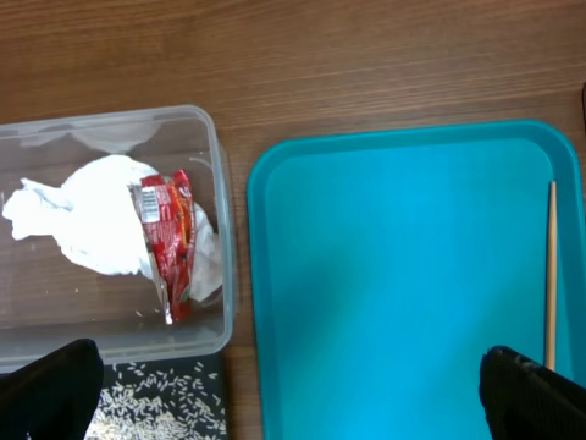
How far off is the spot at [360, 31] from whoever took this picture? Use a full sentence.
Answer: The depth of the spot at [360, 31] is 39 cm.
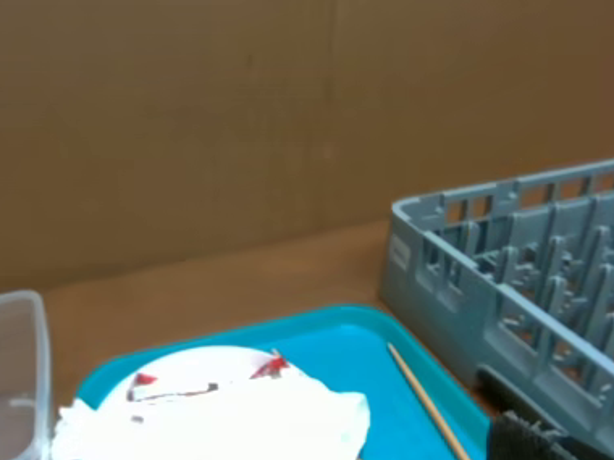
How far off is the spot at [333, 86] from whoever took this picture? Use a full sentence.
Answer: The depth of the spot at [333, 86] is 63 cm.
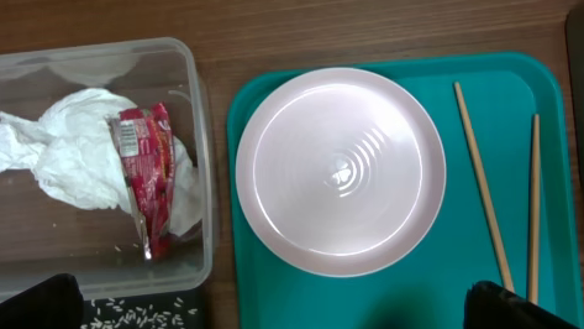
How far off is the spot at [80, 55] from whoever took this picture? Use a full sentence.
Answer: The depth of the spot at [80, 55] is 29 cm.
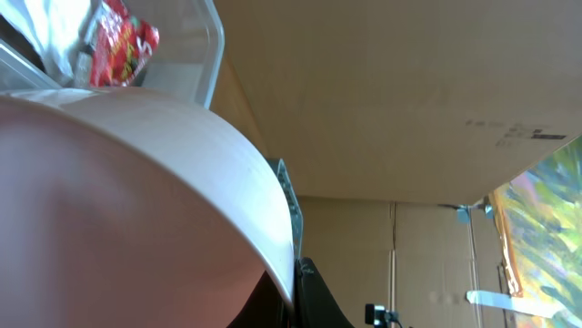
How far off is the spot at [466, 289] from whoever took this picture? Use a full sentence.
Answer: The depth of the spot at [466, 289] is 114 cm.
